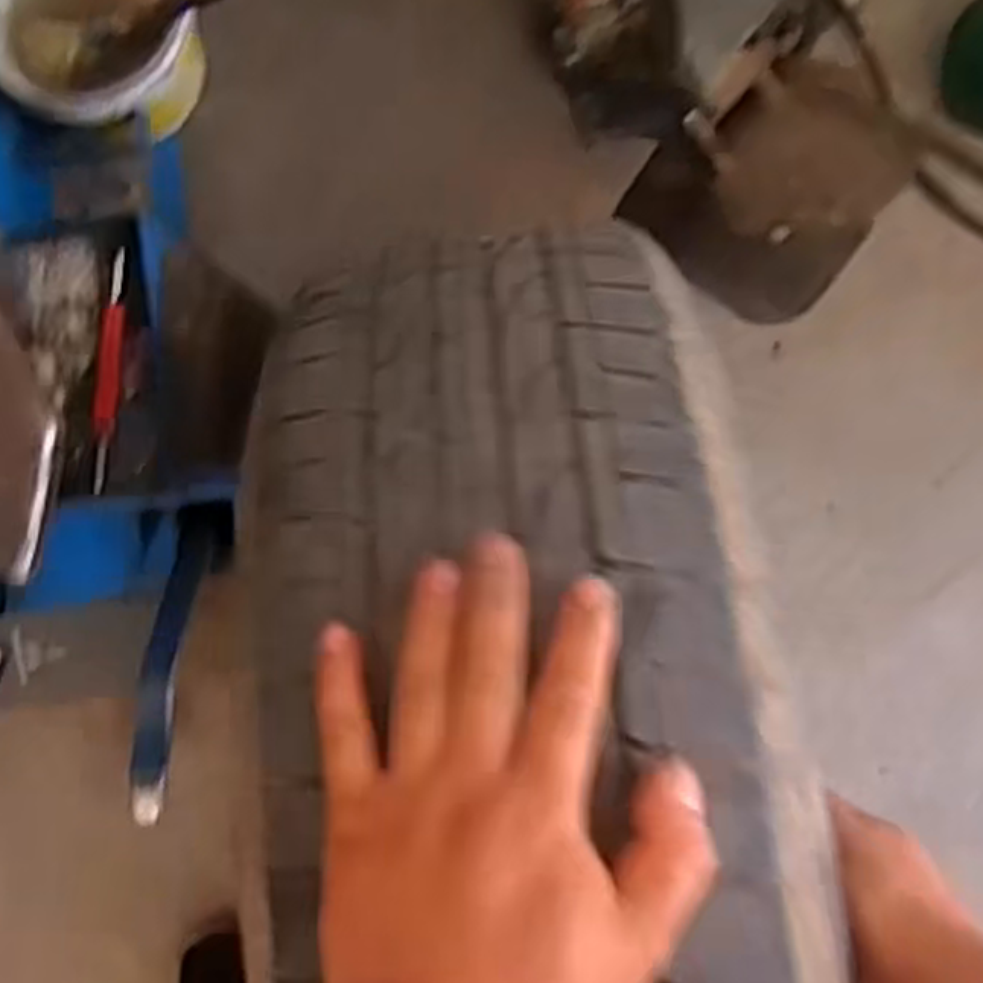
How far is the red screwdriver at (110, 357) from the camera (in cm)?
63.3
